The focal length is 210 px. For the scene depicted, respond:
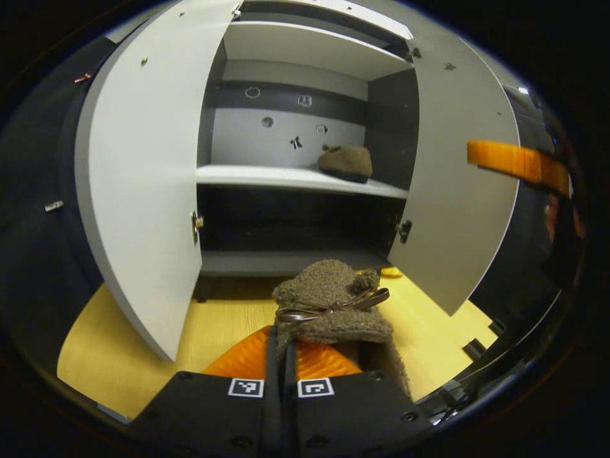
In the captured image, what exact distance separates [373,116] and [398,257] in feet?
1.65

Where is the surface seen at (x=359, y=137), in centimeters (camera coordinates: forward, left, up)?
(61.4, -19.6, 35.1)

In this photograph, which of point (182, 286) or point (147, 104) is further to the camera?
point (182, 286)

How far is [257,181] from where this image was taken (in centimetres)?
33.1

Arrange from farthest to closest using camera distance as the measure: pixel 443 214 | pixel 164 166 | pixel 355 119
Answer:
1. pixel 355 119
2. pixel 443 214
3. pixel 164 166

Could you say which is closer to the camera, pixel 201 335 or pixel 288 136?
pixel 201 335

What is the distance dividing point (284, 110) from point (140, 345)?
778 millimetres

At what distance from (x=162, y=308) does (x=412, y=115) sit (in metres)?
0.65

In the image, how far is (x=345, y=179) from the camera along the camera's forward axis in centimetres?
42.2

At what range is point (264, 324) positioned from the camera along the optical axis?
38.4 centimetres

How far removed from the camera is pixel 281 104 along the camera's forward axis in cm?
50.6

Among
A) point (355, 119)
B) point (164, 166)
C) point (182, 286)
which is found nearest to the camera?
point (164, 166)

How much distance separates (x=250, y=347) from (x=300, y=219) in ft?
1.93

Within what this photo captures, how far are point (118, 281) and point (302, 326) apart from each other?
0.14 m

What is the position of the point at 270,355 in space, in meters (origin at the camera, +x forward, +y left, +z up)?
(0.089, 0.016, -0.077)

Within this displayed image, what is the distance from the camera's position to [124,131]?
0.282 feet

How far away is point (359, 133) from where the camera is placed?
0.60 m

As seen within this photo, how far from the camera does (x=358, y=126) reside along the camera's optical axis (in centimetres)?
59.3

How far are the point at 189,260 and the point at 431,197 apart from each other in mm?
487

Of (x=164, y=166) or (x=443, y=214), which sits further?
(x=443, y=214)

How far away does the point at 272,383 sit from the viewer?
6.4cm

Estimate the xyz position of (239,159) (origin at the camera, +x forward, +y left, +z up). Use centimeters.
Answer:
(55.9, 19.3, 24.1)

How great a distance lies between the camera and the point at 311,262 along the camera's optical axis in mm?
442
